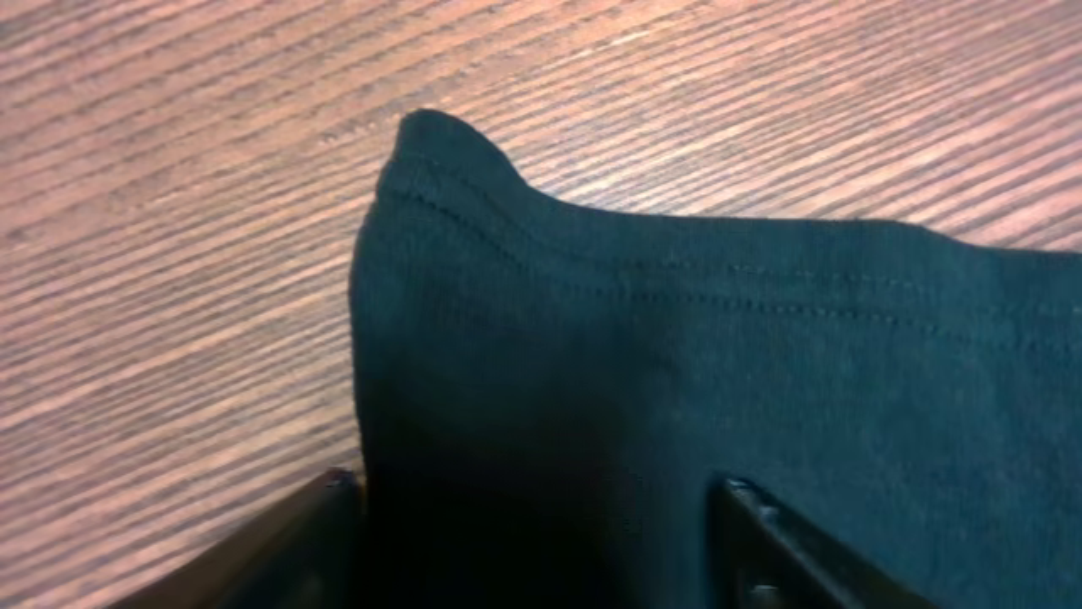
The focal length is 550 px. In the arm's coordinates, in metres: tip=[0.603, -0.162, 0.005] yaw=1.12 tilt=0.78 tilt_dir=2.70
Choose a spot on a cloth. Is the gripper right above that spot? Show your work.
Cloth: at (611, 356)
Going straight down, the gripper lands at: (539, 499)
Gap right in the image ≈ 0.014 m
Gap up in the image ≈ 0.028 m
Image right, in the arm's axes = (cos(yaw), sin(yaw)) = (cos(1.12), sin(1.12)) = (0.436, 0.900)
Image up, in the arm's axes = (-sin(yaw), cos(yaw)) = (-0.900, 0.436)
Move = gap right × image right + gap up × image up = 0.014 × (0.436, 0.900) + 0.028 × (-0.900, 0.436) = (-0.019, 0.025) m
New position = tip + move = (0.603, -0.162) + (-0.019, 0.025) = (0.584, -0.137) m
Length of the move = √((-0.019)² + 0.025²) = 0.031 m
Lined up (within 0.02 m)? 0.031 ≥ 0.02, so no
